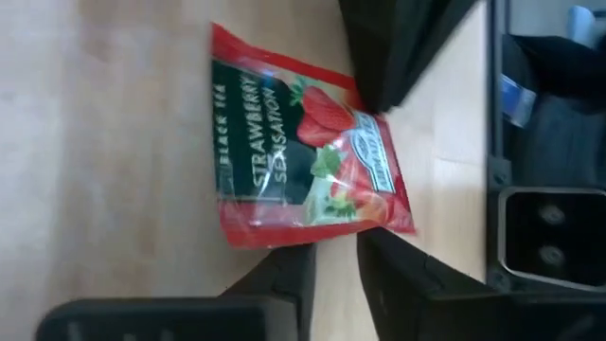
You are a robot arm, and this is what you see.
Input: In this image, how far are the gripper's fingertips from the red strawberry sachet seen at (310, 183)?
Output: 3.0 centimetres.
